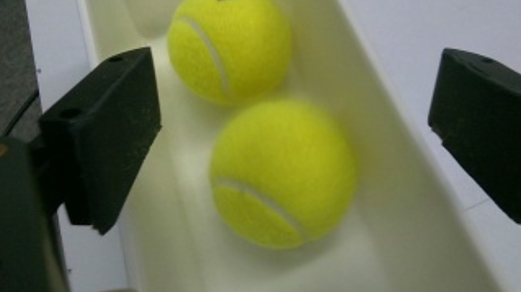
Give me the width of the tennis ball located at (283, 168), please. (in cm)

Roughly 6.5 centimetres

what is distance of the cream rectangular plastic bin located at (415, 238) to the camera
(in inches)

Roughly 5.3 inches

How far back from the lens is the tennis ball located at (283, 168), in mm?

Roughly 148 millimetres

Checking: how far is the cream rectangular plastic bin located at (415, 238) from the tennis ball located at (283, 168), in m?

Roughly 0.057 metres

